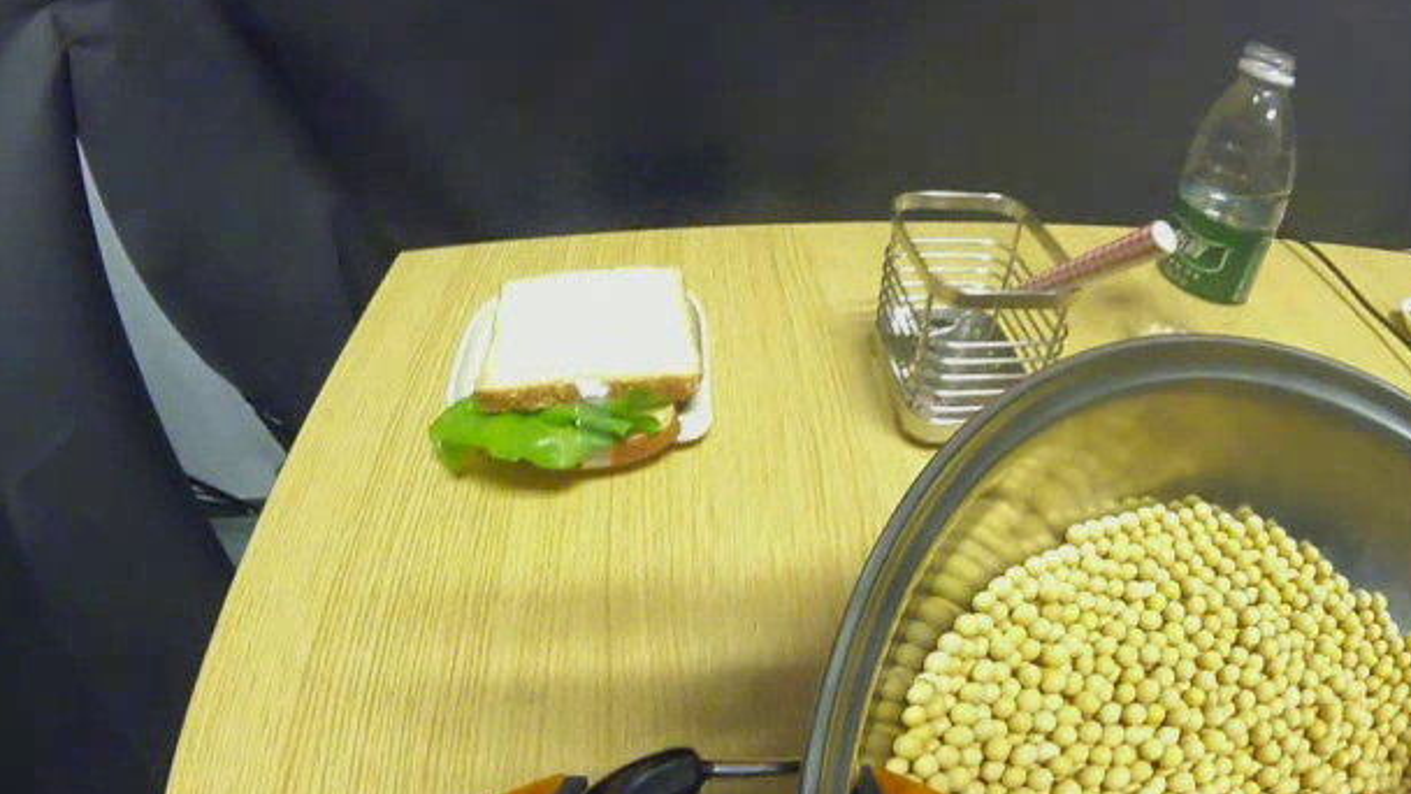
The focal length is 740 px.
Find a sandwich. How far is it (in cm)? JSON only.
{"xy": [595, 358], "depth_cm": 34.8}
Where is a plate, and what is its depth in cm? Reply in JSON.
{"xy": [688, 432], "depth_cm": 36.2}
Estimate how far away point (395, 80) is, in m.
0.510
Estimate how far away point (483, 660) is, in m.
0.280
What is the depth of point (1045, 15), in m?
0.451
